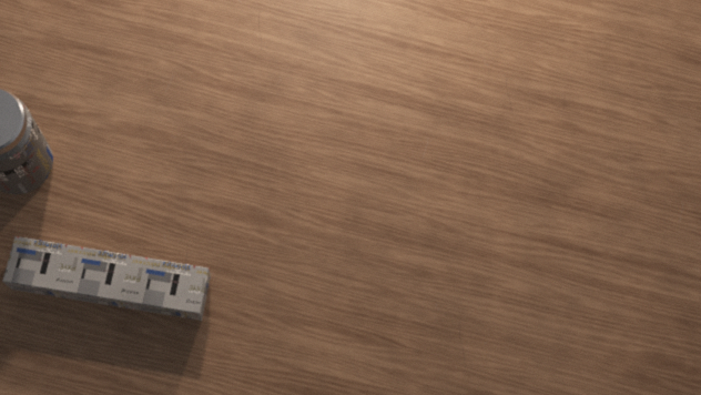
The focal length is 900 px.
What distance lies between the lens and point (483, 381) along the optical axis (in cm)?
92.5

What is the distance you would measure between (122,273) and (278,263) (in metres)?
0.16

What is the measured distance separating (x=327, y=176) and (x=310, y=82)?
113 mm

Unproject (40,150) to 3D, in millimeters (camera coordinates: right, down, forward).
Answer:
(-308, -47, 886)

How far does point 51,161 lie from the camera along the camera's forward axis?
933mm

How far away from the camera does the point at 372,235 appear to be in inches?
37.77

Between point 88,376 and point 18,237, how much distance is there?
0.502ft

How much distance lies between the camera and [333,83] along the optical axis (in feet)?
3.31

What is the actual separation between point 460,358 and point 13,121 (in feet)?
1.63

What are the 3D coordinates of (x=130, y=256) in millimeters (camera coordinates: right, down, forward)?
(-218, 59, 886)

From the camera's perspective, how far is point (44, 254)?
877 millimetres

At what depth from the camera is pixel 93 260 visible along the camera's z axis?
88.1 cm

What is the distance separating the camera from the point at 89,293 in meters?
0.87

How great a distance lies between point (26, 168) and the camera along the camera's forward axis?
87.6 cm
